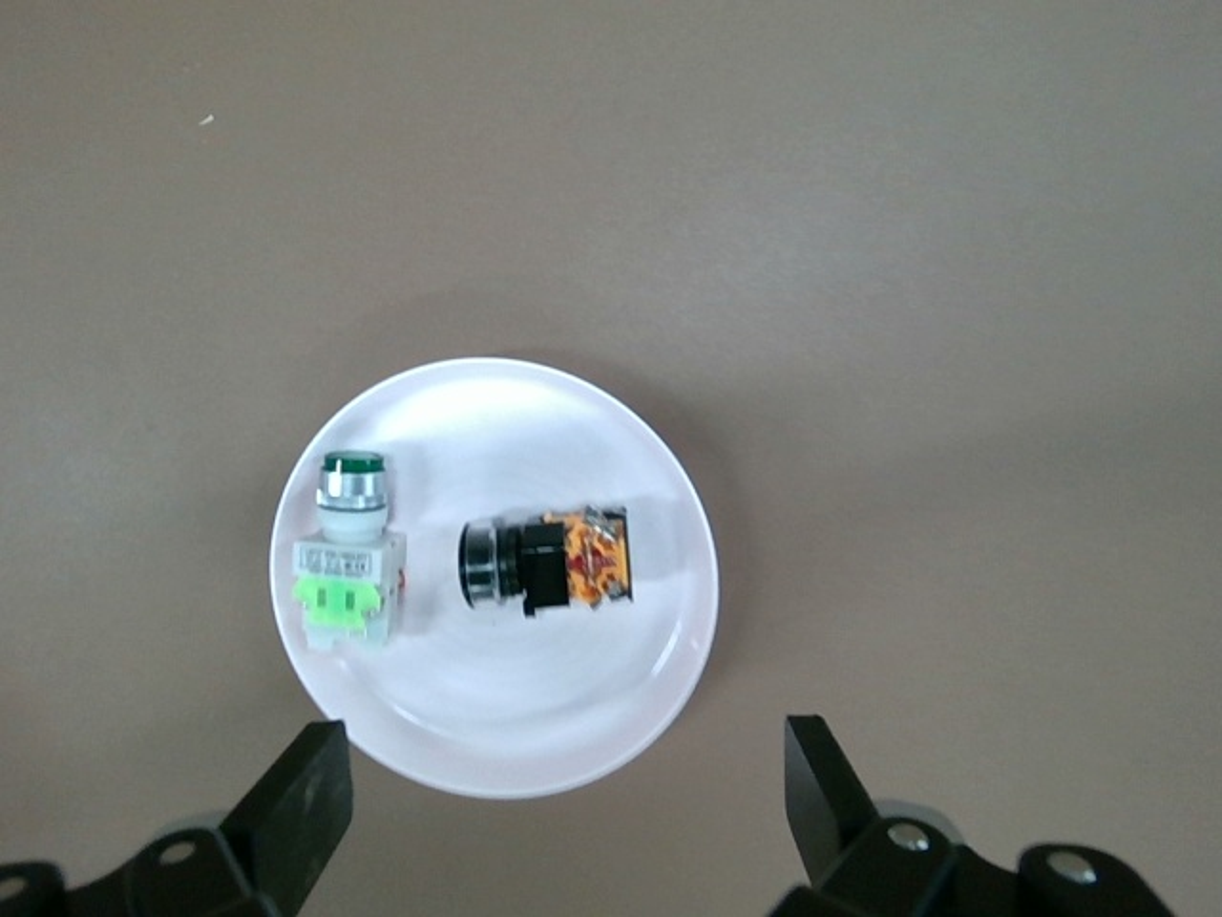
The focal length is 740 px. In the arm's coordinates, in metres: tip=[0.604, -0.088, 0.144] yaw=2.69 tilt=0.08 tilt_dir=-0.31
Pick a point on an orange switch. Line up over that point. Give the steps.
Orange switch: at (545, 564)
Going straight down, the gripper lands at: (611, 574)
Error right in the image ≈ -0.025 m
Error up in the image ≈ 0.004 m
Image right, in the arm's axes = (cos(yaw), sin(yaw)) = (cos(2.69), sin(2.69)) = (-0.900, 0.436)
Image up, in the arm's axes = (-sin(yaw), cos(yaw)) = (-0.436, -0.900)
Move = error right × image right + error up × image up = -0.025 × (-0.900, 0.436) + 0.004 × (-0.436, -0.900) = (0.021, -0.015) m
Goal = tip + move = (0.604, -0.088) + (0.021, -0.015) = (0.625, -0.103) m
Length of the move = √(0.021² + (-0.015)²) = 0.026 m
Lined up before moving (within 0.02 m)? 0.026 ≥ 0.02, so no
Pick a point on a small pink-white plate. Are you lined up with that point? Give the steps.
Small pink-white plate: at (516, 719)
Going straight down, the gripper lands at: (611, 574)
Error right in the image ≈ -0.045 m
Error up in the image ≈ -0.074 m
Image right, in the arm's axes = (cos(yaw), sin(yaw)) = (cos(2.69), sin(2.69)) = (-0.900, 0.436)
Image up, in the arm's axes = (-sin(yaw), cos(yaw)) = (-0.436, -0.900)
Move = error right × image right + error up × image up = -0.045 × (-0.900, 0.436) + (-0.074) × (-0.436, -0.900) = (0.073, 0.047) m
Goal = tip + move = (0.604, -0.088) + (0.073, 0.047) = (0.677, -0.041) m
Length of the move = √(0.073² + 0.047²) = 0.087 m
Lined up (within 0.02 m)? 0.087 ≥ 0.02, so no
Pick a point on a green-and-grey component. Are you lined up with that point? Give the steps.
Green-and-grey component: at (346, 556)
Going straight down, the gripper lands at: (611, 574)
Error right in the image ≈ -0.105 m
Error up in the image ≈ 0.007 m
Image right, in the arm's axes = (cos(yaw), sin(yaw)) = (cos(2.69), sin(2.69)) = (-0.900, 0.436)
Image up, in the arm's axes = (-sin(yaw), cos(yaw)) = (-0.436, -0.900)
Move = error right × image right + error up × image up = -0.105 × (-0.900, 0.436) + 0.007 × (-0.436, -0.900) = (0.091, -0.052) m
Goal = tip + move = (0.604, -0.088) + (0.091, -0.052) = (0.695, -0.140) m
Length of the move = √(0.091² + (-0.052)²) = 0.105 m
Lined up (within 0.02 m)? 0.105 ≥ 0.02, so no
